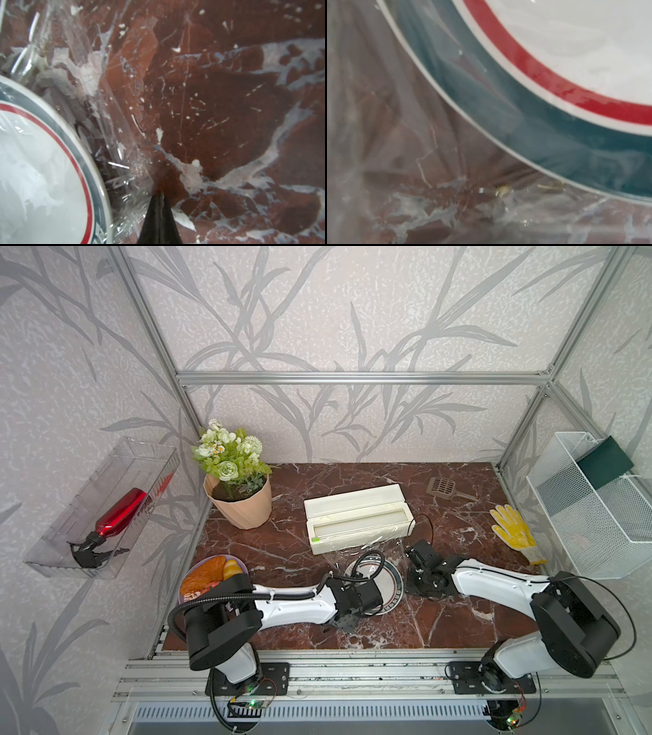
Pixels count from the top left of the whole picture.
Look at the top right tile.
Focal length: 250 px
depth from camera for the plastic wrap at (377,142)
98 mm
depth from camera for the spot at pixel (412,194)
103 mm
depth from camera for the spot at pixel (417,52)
84 mm
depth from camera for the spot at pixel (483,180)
96 mm
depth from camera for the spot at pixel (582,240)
98 mm
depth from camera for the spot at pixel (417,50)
84 mm
